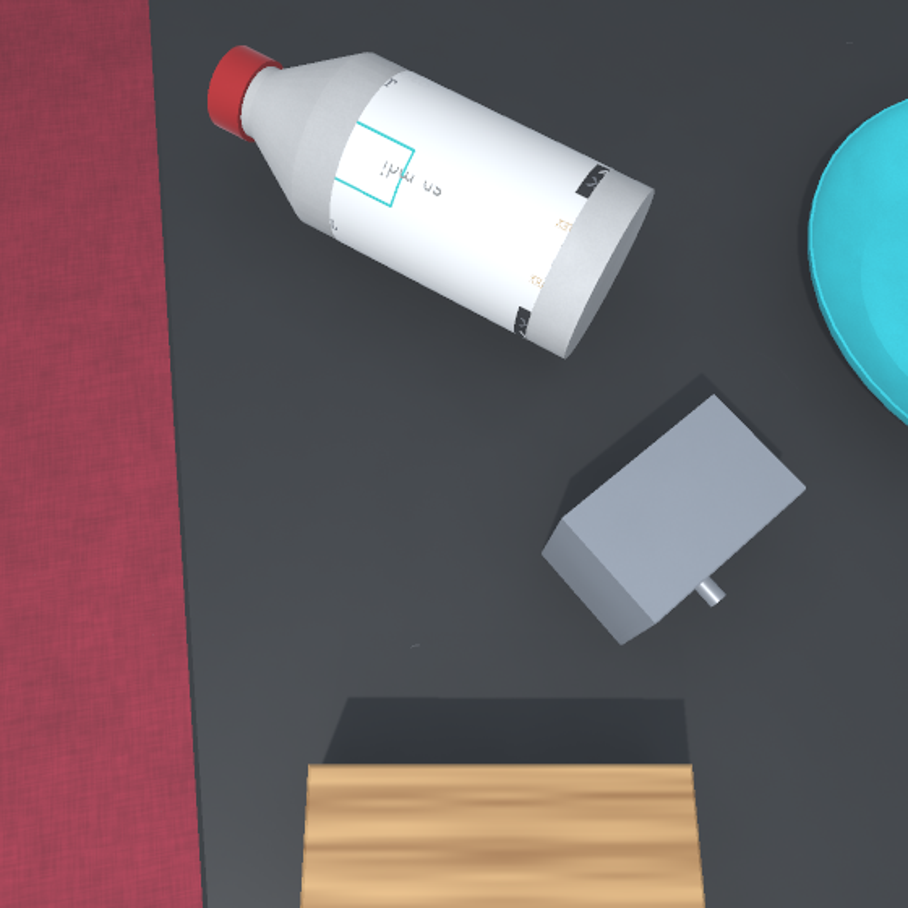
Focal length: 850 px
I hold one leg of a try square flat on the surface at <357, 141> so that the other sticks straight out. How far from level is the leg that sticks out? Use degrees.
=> 60°.
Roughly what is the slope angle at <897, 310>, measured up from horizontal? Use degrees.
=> 0°.
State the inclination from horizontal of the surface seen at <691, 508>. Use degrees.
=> 0°.
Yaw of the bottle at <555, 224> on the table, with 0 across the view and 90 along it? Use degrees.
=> 30°.
